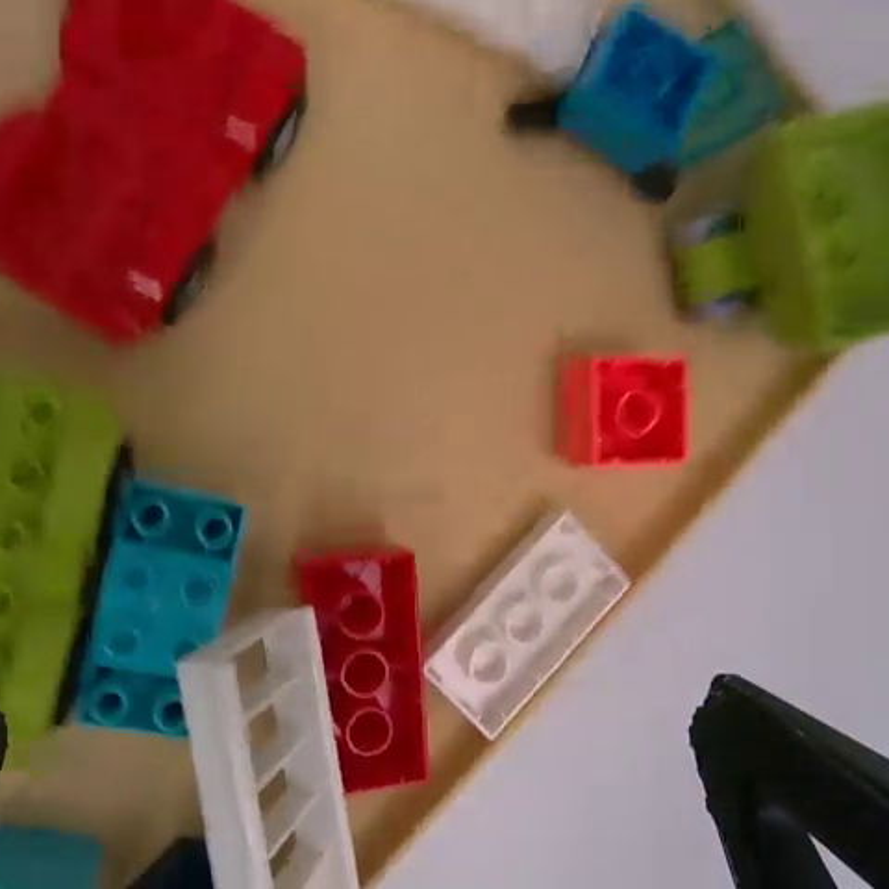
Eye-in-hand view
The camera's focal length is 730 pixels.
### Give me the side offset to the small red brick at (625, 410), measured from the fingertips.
Probably 8.4 centimetres to the right.

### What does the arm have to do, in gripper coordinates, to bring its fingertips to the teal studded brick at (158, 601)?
Measured from the fingertips in the gripper's own frame, the teal studded brick at (158, 601) lies 4.8 centimetres to the left, 4.6 centimetres down and 8.3 centimetres forward.

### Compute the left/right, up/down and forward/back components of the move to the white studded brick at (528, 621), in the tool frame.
Measured from the fingertips in the gripper's frame, the white studded brick at (528, 621) lies 5.6 centimetres to the right, 6.9 centimetres down and 10.3 centimetres forward.

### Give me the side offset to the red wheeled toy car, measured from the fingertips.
Probably 5.4 centimetres to the left.

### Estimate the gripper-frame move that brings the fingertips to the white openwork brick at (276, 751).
It's 1.6 centimetres to the left, 7.1 centimetres down and 5.6 centimetres forward in the gripper's frame.

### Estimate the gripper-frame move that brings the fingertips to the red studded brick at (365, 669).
The hand-frame displacement from the fingertips to the red studded brick at (365, 669) is 0.6 centimetres to the right, 6.8 centimetres down and 8.2 centimetres forward.

